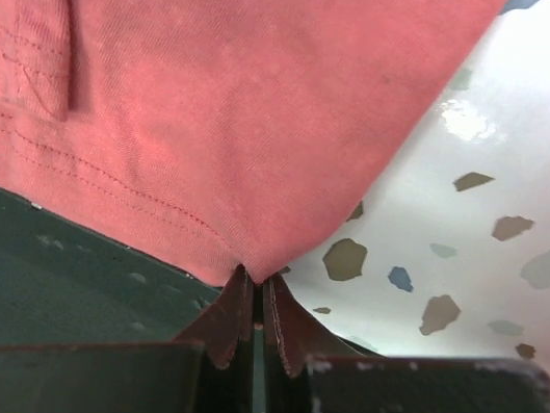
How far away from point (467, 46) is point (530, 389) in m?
0.090

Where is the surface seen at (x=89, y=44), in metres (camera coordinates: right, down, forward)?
(-0.052, -0.045, 0.114)

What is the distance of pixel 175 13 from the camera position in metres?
0.108

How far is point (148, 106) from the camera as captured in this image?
123 millimetres

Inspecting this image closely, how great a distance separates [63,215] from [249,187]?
0.250ft

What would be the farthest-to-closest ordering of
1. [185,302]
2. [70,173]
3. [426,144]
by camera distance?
[185,302] > [70,173] > [426,144]

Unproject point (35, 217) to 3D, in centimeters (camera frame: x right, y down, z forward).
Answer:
(-9.4, 0.4, 15.8)

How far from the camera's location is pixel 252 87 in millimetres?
114

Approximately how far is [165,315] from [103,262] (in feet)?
0.112

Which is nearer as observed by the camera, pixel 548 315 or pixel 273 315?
pixel 273 315

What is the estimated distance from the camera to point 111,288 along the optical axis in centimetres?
16.9

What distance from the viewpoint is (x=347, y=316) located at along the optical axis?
15.5 centimetres

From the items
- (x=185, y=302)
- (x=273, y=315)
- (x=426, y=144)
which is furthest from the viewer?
(x=185, y=302)

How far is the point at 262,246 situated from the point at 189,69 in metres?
0.057

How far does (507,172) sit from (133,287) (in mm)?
140

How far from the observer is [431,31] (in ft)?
0.328

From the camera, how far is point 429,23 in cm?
9.9

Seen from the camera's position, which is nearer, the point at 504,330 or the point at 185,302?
the point at 504,330

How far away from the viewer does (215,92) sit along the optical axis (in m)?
0.117

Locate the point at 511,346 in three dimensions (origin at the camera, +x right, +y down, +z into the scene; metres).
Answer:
(0.086, 0.051, 0.147)

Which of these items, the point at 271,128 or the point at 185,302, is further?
the point at 185,302

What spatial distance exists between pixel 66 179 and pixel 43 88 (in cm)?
3.3

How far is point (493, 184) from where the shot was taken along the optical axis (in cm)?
11.9
